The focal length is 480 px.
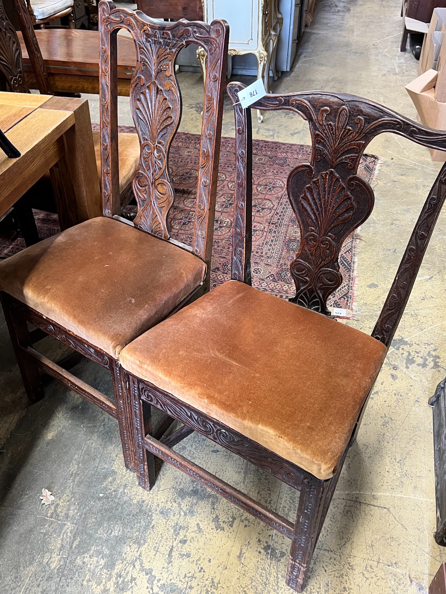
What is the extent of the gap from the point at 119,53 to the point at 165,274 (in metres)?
1.37

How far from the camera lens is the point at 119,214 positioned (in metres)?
1.51

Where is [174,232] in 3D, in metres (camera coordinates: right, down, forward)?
(-0.23, -0.31, 2.31)

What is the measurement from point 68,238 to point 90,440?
0.62m

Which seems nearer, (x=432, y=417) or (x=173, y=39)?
(x=173, y=39)

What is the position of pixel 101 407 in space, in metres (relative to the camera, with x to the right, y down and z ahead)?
(-0.34, 0.31, 1.34)

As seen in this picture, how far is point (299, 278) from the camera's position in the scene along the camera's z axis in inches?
47.4

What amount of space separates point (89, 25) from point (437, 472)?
5495 mm

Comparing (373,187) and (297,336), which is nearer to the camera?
(297,336)

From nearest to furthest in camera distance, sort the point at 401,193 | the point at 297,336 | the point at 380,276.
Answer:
1. the point at 297,336
2. the point at 380,276
3. the point at 401,193

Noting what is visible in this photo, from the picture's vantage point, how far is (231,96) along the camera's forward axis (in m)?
1.06

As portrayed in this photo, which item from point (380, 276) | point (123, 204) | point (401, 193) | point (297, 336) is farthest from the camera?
point (401, 193)

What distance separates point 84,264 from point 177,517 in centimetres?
73

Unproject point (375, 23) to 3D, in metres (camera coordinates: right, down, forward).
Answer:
(1.58, -2.85, 5.02)

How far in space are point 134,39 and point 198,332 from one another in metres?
0.78

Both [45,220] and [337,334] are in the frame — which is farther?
[45,220]

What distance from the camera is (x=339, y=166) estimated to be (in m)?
1.02

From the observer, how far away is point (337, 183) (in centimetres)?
104

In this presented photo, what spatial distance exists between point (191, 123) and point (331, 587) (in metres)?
2.80

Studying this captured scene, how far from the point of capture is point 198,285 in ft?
4.41

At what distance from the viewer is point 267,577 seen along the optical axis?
3.86 feet

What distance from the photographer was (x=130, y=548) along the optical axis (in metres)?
1.23

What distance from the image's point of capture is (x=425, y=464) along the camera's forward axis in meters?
1.41
